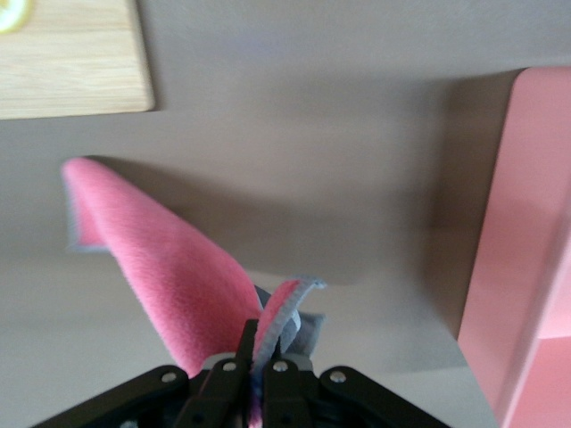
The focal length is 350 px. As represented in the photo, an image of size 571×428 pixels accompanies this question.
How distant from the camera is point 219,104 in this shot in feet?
0.865

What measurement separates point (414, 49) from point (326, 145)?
9.6 cm

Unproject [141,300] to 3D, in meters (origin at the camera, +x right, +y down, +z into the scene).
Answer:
(-0.083, 0.048, 0.195)

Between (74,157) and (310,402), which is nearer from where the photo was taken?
(310,402)

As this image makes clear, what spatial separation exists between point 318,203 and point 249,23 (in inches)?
5.95

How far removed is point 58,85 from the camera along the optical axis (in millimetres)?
239

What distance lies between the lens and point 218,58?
250 millimetres

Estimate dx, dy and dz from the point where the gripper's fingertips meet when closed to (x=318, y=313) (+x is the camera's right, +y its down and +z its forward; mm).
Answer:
(44, 43, 199)

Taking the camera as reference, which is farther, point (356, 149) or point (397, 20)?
point (356, 149)

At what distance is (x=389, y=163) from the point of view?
0.969 feet

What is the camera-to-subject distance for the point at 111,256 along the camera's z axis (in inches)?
12.37

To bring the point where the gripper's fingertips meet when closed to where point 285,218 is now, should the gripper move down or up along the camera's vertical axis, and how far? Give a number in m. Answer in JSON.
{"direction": "up", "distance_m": 0.057}

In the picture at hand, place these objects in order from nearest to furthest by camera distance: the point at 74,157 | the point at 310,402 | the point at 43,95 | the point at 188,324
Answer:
the point at 310,402 < the point at 188,324 < the point at 43,95 < the point at 74,157

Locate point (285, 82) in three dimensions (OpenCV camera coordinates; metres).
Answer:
(-0.002, -0.101, 0.261)

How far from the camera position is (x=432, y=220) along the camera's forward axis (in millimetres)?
324

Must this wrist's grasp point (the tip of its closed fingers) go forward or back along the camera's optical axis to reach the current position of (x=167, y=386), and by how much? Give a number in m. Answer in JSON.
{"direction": "back", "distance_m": 0.059}

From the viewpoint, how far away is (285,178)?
0.966ft

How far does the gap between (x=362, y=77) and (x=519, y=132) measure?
130 mm

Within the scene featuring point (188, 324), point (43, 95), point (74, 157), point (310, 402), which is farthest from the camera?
point (74, 157)

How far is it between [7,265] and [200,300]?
243 millimetres

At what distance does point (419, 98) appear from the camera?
0.896 ft

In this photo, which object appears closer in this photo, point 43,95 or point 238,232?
point 43,95

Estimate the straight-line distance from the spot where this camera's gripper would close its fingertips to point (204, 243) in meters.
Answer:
0.084

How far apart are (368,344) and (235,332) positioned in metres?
0.261

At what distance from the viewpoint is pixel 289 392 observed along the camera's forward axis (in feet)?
0.328

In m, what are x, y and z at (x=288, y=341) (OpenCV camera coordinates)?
(0.000, 0.054, 0.147)

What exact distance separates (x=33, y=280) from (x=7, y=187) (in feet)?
0.305
